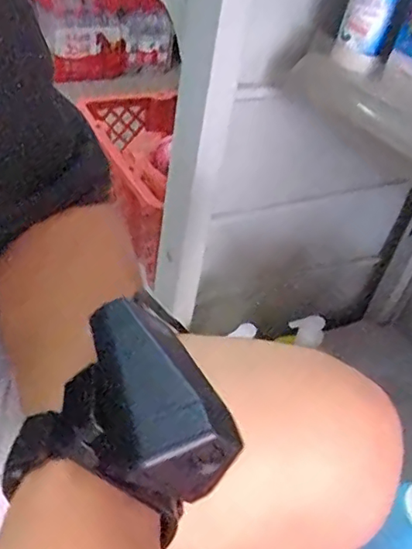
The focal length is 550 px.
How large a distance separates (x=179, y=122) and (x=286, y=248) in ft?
0.931

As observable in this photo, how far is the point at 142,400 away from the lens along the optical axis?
16.3 centimetres

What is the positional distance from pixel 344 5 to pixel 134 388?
434mm

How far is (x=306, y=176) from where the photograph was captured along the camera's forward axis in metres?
0.619

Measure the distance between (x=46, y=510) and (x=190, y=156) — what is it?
0.434m

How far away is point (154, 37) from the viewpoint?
1.697 m

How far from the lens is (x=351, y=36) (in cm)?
49.6

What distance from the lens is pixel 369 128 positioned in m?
0.472

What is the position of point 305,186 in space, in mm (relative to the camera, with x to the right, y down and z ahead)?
(111, -99, 644)

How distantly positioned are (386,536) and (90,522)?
1.109ft

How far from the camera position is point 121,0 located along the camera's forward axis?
1640 mm

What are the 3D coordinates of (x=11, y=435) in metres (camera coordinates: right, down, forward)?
(-0.101, 0.084, 0.273)

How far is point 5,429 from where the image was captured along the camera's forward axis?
0.903 ft

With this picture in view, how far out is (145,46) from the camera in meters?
1.711

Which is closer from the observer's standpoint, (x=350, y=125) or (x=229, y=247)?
(x=350, y=125)

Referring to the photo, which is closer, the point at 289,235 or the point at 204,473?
the point at 204,473

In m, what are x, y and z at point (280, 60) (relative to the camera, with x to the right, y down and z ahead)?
(0.070, -0.205, 0.550)

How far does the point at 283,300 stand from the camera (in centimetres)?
85.4

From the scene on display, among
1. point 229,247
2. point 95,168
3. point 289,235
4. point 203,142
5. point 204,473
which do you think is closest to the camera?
point 204,473

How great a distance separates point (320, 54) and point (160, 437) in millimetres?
447

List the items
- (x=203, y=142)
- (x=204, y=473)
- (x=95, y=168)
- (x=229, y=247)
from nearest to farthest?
(x=204, y=473) → (x=95, y=168) → (x=203, y=142) → (x=229, y=247)
